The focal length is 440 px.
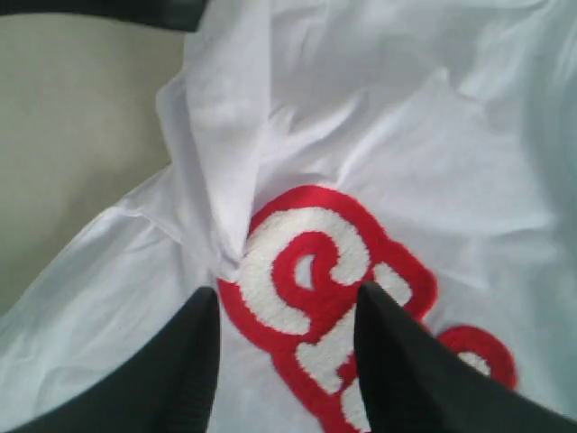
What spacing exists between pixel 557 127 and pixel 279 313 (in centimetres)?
16.7

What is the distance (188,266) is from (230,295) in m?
0.028

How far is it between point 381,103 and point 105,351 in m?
0.194

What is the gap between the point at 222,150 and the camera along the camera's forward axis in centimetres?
24.1

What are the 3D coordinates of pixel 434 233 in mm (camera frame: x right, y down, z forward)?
(74, 18, 222)

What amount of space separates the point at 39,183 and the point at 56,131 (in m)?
0.034

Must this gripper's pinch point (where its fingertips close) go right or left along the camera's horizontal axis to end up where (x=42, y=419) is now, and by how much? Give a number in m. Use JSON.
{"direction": "left", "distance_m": 0.036}

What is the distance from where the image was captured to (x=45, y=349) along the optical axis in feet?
0.753

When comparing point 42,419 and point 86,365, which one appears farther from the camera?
point 86,365

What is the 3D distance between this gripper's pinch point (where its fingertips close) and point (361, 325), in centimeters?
2.0

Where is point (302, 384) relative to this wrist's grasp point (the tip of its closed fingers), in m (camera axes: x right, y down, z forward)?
(0.006, 0.057, 0.095)

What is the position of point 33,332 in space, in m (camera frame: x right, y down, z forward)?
(-0.129, 0.070, 0.230)

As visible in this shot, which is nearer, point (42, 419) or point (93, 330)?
point (42, 419)

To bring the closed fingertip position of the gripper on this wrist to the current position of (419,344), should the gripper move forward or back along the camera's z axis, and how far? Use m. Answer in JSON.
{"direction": "back", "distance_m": 0.035}

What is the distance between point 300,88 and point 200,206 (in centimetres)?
8.6

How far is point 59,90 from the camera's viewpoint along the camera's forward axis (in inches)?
11.28

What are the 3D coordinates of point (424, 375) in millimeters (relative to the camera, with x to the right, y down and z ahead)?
(23, 30, 75)

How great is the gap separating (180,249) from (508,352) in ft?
0.550

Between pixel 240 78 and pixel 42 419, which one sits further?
pixel 240 78

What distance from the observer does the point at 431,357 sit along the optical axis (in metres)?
0.080

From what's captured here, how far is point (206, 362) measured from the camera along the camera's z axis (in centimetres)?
9.9

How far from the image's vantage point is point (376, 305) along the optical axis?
101 millimetres

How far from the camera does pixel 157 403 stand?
6.8 centimetres

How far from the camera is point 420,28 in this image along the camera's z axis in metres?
0.249

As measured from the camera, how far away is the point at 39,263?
0.257 meters
